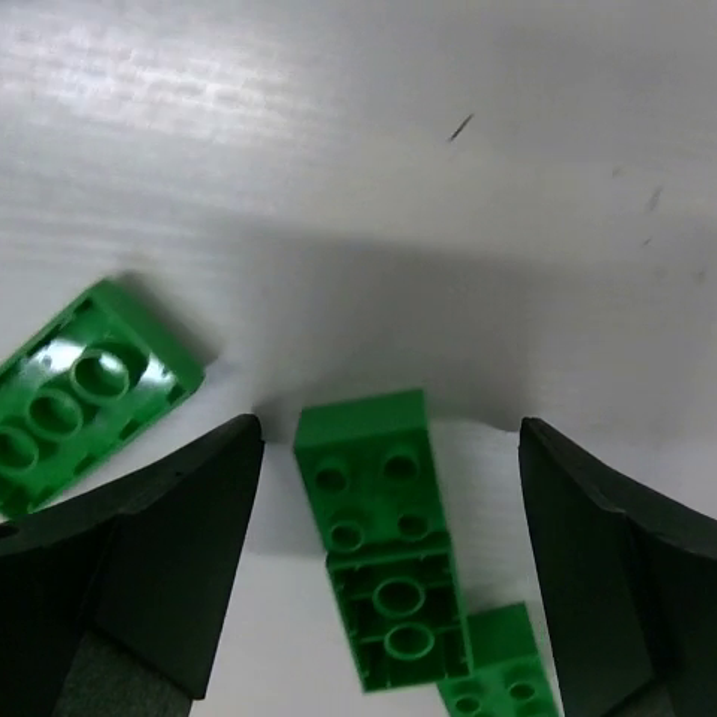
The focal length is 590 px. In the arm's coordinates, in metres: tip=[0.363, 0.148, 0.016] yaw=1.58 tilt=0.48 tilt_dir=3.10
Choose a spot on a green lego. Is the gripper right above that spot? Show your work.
Green lego: pixel (103, 372)
Going straight down, the gripper lands at: (387, 429)
Gap right in the image ~ -0.066 m
Gap up in the image ~ 0.019 m
Image right, in the arm's axes = (cos(yaw), sin(yaw)) = (cos(1.58), sin(1.58)) = (-0.009, 1.000)
Image up, in the arm's axes = (-sin(yaw), cos(yaw)) = (-1.000, -0.009)
Move = gap right * image right + gap up * image up = -0.066 * (-0.009, 1.000) + 0.019 * (-1.000, -0.009) = (-0.018, -0.066) m
Goal = tip + move = (0.363, 0.148) + (-0.018, -0.066) = (0.345, 0.082) m
Distance to move = sqrt((-0.018)**2 + (-0.066)**2) = 0.068 m
Lined up (within 0.02 m)? 0.068 >= 0.02, so no
